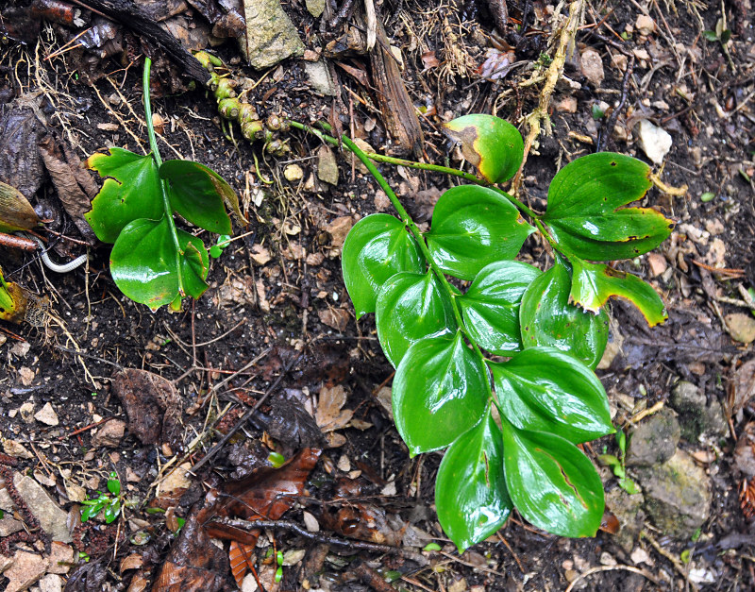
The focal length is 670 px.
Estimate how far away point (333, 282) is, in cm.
44.6
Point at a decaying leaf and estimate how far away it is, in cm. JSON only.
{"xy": [70, 182], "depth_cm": 37.9}
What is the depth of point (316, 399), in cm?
43.7
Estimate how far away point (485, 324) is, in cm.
36.2
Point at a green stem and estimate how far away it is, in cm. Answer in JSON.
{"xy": [159, 163], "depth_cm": 37.1}
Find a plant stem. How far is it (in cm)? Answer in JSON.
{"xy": [417, 165], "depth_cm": 40.2}
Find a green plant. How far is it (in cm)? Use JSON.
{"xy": [507, 327], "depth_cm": 36.1}
